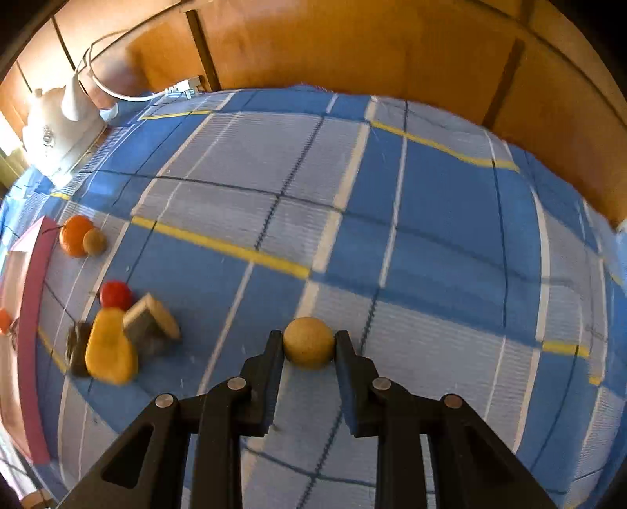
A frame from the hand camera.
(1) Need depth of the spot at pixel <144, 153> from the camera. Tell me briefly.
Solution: Around 8.1 in.
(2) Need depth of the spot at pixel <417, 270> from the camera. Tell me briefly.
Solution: Around 5.4 in.
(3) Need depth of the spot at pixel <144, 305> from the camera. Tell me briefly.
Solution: Around 4.3 in.
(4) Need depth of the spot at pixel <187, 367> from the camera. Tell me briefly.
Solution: Around 4.9 in.
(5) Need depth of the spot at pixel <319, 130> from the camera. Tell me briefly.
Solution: Around 7.4 in.
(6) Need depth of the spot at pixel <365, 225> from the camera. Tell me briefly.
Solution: Around 5.9 in.
